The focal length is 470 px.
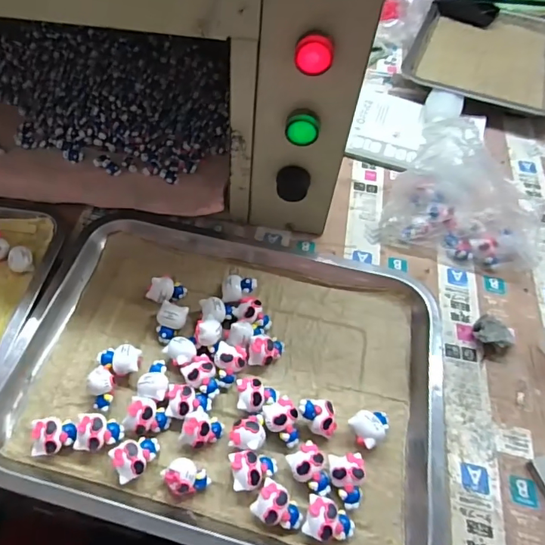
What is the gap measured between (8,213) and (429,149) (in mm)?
446

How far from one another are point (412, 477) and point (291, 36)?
338 millimetres

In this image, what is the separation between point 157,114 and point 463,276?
0.393 m

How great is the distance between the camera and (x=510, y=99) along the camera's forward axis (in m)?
0.625

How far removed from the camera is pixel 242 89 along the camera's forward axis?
1.227 feet

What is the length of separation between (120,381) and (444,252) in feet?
1.128

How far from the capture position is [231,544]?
1.082 feet

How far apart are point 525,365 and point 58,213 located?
47.7cm

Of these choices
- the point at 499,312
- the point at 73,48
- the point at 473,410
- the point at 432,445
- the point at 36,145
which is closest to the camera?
the point at 432,445

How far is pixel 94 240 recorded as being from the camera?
1.473ft

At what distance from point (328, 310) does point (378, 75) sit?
0.407 m

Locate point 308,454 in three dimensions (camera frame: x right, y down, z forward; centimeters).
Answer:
(2.6, 13.4, 36.5)

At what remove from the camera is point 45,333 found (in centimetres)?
40.1

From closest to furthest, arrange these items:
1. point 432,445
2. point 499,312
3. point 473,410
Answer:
point 432,445 < point 473,410 < point 499,312

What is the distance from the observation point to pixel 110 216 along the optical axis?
0.474m

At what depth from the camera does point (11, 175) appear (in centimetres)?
50.4

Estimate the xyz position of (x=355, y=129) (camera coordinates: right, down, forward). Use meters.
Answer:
(0.106, -0.184, 0.601)

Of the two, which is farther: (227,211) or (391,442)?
(227,211)

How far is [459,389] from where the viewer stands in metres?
0.431

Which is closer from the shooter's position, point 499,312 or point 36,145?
point 499,312

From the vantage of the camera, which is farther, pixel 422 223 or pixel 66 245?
pixel 422 223

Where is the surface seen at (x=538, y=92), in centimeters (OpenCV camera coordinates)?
(35.0, -23.8, 63.6)

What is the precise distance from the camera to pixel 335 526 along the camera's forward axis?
34.4 centimetres
